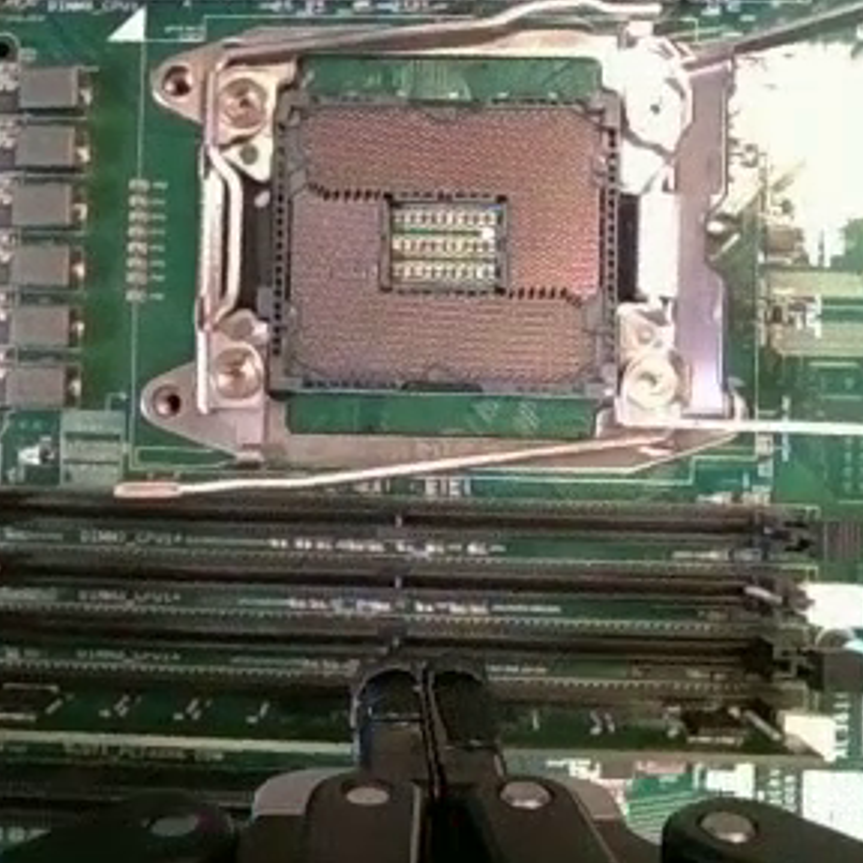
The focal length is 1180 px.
Question: Any idea how wide the processor socket is? Measure in cm.
Answer: 5.8 cm

Question: Along the viewing direction, how far away is the ram? Measure in cm.
Answer: About 19.7 cm.

Question: Please tell me the depth of the processor socket as seen from the camera. Measure in cm.
Answer: It's 20.3 cm away.

